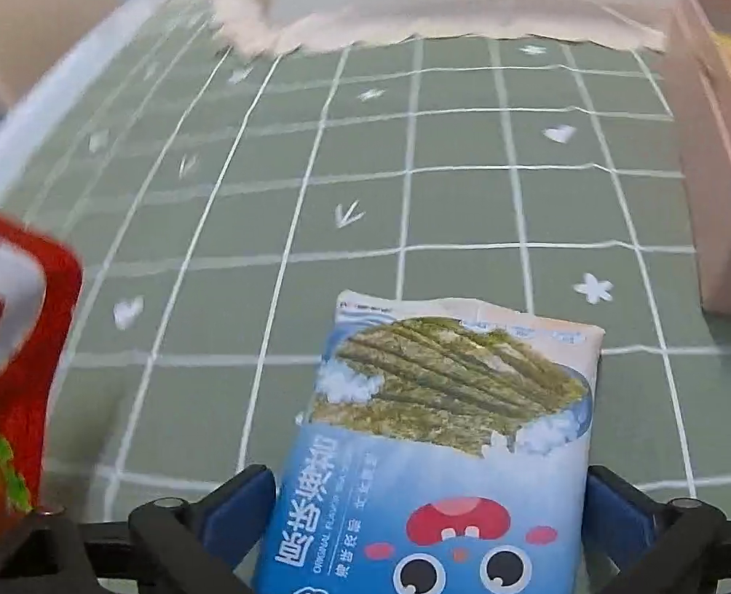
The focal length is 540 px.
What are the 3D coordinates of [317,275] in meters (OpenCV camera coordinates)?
(-0.019, -0.009, 0.218)

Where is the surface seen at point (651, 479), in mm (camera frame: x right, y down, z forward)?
(87, 55, 143)

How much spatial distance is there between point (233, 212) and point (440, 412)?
16.1 centimetres

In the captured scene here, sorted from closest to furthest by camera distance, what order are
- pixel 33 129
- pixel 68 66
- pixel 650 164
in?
pixel 650 164 < pixel 33 129 < pixel 68 66

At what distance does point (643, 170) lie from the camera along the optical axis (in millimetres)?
228

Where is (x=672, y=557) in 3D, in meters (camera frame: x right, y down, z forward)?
(0.044, 0.037, 0.063)

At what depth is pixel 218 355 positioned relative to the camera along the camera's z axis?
20.1 centimetres

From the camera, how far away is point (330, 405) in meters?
0.140

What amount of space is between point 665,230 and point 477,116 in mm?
115

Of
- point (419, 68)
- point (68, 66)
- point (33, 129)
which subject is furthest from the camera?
point (68, 66)

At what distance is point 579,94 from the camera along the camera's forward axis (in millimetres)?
273

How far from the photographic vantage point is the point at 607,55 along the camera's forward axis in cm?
30.0

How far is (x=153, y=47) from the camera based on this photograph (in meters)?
0.433

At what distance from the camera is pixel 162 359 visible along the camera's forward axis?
20.5 cm

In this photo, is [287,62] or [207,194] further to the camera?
[287,62]

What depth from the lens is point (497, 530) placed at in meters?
0.113

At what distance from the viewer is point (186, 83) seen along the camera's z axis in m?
0.359

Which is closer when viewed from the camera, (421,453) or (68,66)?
(421,453)

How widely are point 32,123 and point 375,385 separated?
1.419 ft

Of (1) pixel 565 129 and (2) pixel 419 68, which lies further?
(2) pixel 419 68

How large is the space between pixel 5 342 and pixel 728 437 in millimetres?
224

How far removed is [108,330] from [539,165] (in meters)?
0.208

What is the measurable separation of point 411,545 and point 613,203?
0.172 m
